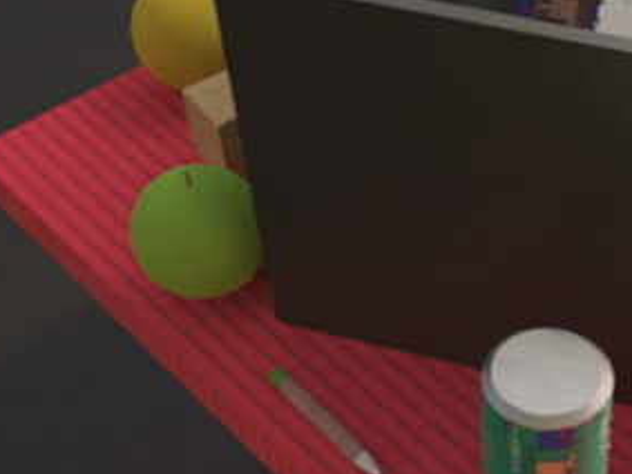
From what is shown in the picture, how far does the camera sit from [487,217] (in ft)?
2.155

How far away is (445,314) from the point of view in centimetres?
71.6

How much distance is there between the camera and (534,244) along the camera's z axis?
2.154ft

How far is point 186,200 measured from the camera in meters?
0.754

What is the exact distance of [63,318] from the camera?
179.0 cm

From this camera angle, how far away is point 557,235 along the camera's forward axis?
0.647 meters

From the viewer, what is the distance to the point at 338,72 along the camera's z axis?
63.2 cm
